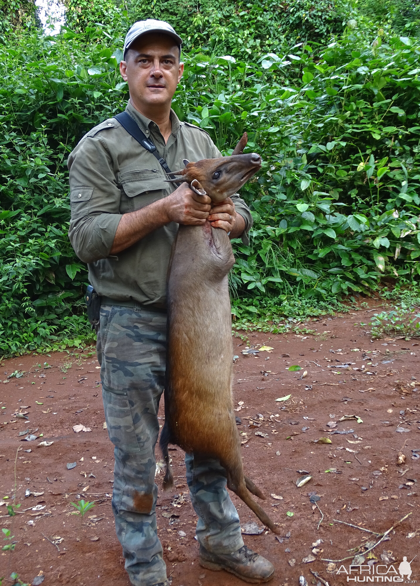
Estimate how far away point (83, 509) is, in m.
2.922
